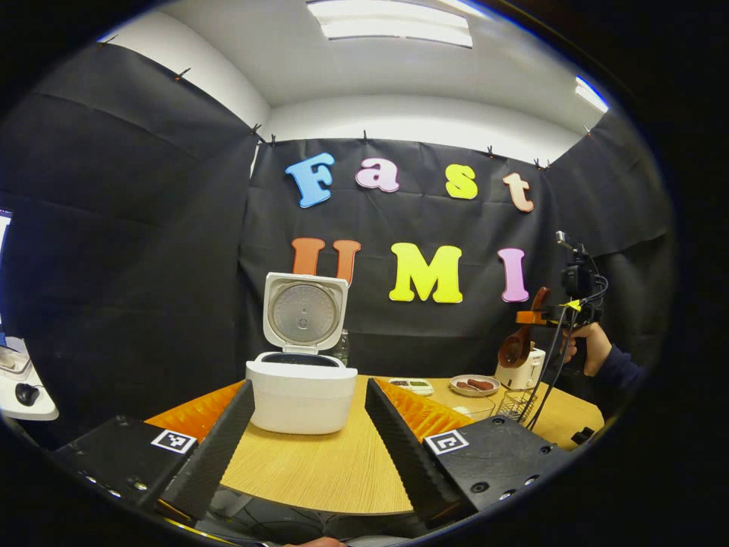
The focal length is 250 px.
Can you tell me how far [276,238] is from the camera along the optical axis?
1098 millimetres

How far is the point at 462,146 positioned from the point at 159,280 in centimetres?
174.8

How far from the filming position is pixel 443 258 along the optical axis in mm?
1082

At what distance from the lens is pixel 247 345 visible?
1.012m

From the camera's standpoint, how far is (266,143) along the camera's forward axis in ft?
3.931

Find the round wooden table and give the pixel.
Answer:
(329,475)

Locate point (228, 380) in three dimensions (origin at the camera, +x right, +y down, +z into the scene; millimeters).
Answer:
(-635, 600, 936)

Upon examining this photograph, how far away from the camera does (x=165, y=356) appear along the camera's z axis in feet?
2.098

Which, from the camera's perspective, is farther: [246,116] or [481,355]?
[246,116]

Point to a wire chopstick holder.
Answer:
(513, 405)

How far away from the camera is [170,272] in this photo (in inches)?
27.36

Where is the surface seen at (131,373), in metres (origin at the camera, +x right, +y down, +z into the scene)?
(-0.787, 0.410, 0.475)

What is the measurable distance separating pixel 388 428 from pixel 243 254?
1.132 metres

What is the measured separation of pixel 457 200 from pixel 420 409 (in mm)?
1221

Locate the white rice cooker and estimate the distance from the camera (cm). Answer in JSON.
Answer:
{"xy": [301, 393], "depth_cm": 37.8}

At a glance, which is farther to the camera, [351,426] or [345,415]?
[351,426]

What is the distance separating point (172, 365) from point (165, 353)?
0.225ft

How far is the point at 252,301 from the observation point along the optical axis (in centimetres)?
104.7

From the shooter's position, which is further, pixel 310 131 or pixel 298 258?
pixel 310 131

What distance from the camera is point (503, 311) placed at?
0.995 m
